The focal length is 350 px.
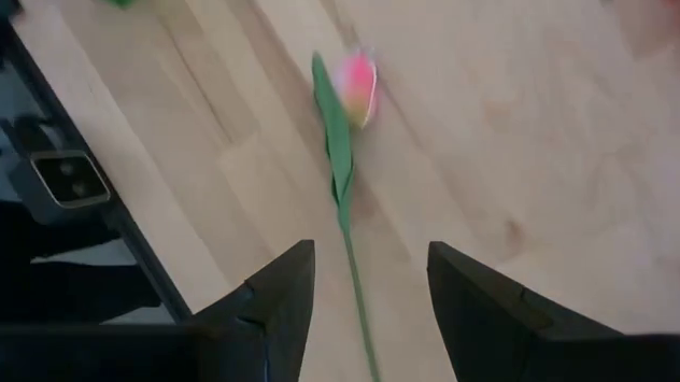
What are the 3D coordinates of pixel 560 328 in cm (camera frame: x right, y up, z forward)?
(3.7, -2.3, 5.8)

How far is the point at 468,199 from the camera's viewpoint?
25.2 cm

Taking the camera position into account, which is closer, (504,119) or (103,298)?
(504,119)

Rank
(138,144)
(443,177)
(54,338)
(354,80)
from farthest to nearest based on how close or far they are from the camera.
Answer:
(138,144) > (443,177) > (354,80) > (54,338)

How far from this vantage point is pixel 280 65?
0.845ft

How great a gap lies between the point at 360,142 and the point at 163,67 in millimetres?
165

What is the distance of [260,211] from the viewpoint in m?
0.28

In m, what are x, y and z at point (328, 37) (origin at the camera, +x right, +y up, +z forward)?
(-0.008, 0.110, 0.249)

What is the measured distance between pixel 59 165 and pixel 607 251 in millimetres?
402

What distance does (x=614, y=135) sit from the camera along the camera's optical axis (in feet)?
0.76

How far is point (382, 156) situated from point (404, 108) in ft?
0.12

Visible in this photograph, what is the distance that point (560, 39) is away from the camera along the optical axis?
0.23m

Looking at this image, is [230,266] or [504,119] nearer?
[504,119]

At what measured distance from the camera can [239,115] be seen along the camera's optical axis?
0.27 metres

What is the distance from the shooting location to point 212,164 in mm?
277

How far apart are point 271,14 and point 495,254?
0.784 feet

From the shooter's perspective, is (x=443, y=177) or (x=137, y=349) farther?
(x=443, y=177)

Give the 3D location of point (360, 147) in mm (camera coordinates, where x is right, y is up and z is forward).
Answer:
(16, 32, 258)

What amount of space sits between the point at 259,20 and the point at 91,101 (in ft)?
0.51

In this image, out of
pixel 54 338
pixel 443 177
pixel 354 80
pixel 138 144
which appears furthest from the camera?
pixel 138 144

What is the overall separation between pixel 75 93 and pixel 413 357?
0.35m

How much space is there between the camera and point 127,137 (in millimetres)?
284

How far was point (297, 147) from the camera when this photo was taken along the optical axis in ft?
0.87
